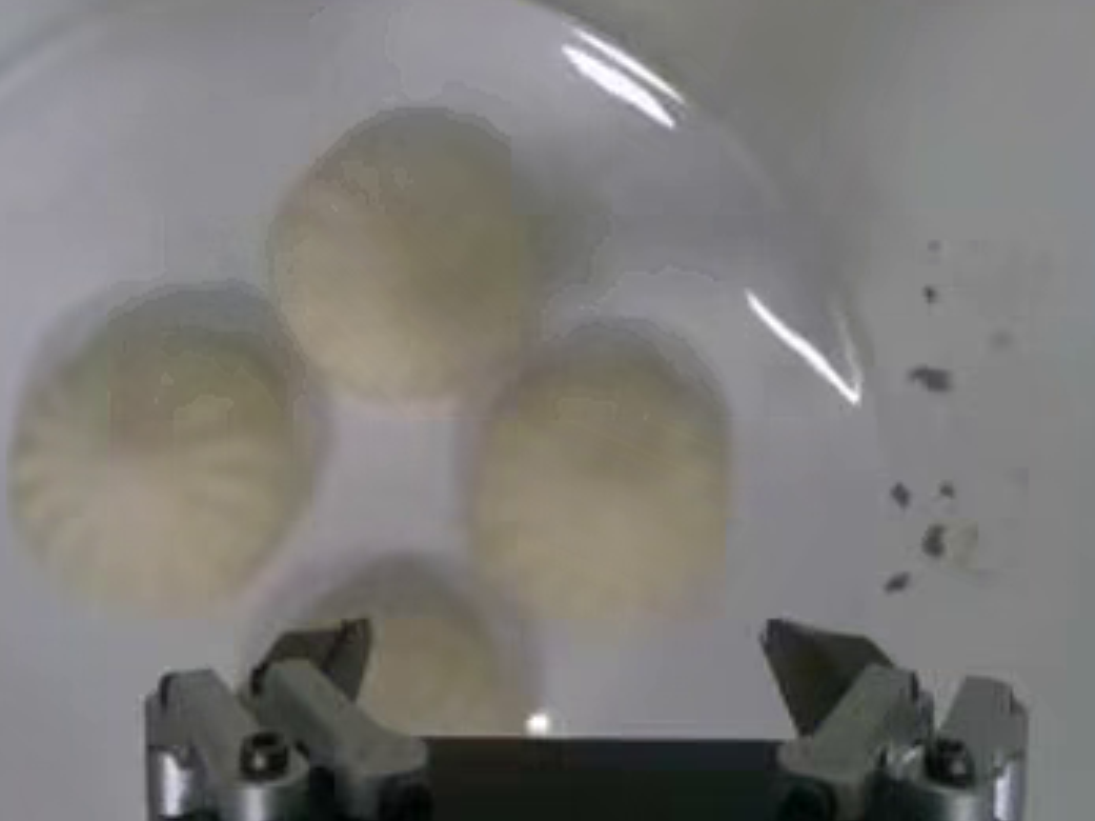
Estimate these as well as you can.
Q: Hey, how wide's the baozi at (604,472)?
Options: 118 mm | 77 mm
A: 77 mm
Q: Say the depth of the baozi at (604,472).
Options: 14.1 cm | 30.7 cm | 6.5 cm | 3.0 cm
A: 30.7 cm
